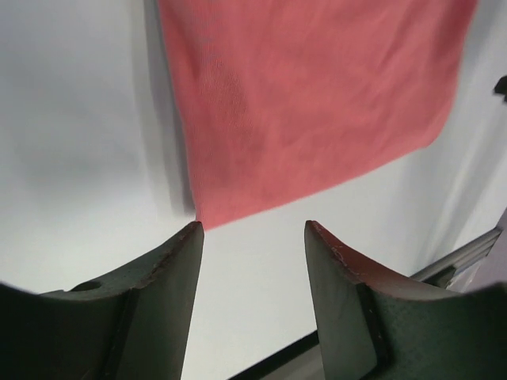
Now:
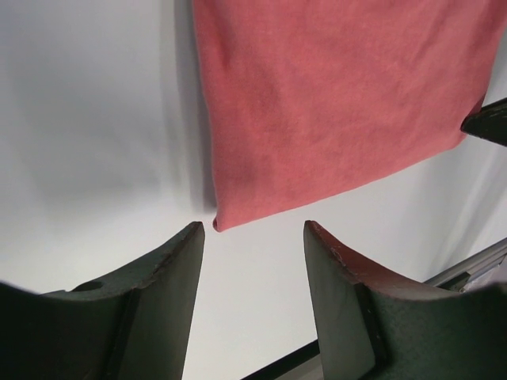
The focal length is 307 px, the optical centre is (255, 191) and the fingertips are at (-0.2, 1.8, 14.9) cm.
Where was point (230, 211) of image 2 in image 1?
[208, 214]
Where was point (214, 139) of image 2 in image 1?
[188, 146]
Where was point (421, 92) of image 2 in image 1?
[391, 94]
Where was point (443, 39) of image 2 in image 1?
[408, 45]
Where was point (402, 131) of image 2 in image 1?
[375, 131]
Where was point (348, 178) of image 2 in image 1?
[324, 178]
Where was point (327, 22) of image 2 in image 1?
[292, 32]
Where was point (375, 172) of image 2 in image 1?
[350, 171]
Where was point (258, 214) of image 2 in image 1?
[236, 216]
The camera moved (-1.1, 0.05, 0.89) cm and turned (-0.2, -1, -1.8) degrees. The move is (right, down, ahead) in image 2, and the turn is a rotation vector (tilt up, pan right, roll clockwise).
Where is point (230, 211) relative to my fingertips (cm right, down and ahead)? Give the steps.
Same point in image 1: (208, 214)
Lens distortion: small
With the camera's turn undone = (208, 214) rotated by (0.2, 1, 1.8) degrees = (213, 211)
Parallax in x = 213 - 230 = -17 px
Pixels from centre = 213 - 255 = -42 px
Depth = (focal length * move right - pixels from centre * move ahead) / parallax = (307 * (-1.1) - (-42) * 0.89) / (-17) = (-337.7 - (-37.38)) / (-17) = -300.32 / (-17) = 17.7 cm
Right of the camera = (x - centre x) * depth / focal length = (230 - 255) * 17.7 / 307 = -1.4 cm
Down from the camera = (y - centre y) * depth / focal length = (211 - 191) * 17.7 / 307 = 1.2 cm
From the fingertips = (right, down, depth) - fingertips = (-1.4, 1.2, 17.7) - (-0.2, 1.8, 14.9) = (-1.2, -0.6, 2.8) cm
Between the fingers? no
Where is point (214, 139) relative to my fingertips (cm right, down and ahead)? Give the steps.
Same point in image 1: (188, 146)
Lens distortion: small
With the camera's turn undone = (188, 146) rotated by (0.2, 1, 1.8) degrees = (195, 143)
Parallax in x = 195 - 214 = -19 px
Pixels from centre = 195 - 255 = -60 px
Depth = (focal length * move right - pixels from centre * move ahead) / parallax = (307 * (-1.1) - (-60) * 0.89) / (-19) = (-337.7 - (-53.4)) / (-19) = -284.3 / (-19) = 15.0 cm
Right of the camera = (x - centre x) * depth / focal length = (214 - 255) * 15.0 / 307 = -2.0 cm
Down from the camera = (y - centre y) * depth / focal length = (139 - 191) * 15.0 / 307 = -2.5 cm
From the fingertips = (right, down, depth) - fingertips = (-2.0, -2.5, 15.0) - (-0.2, 1.8, 14.9) = (-1.8, -4.3, 0.1) cm
Between the fingers? no
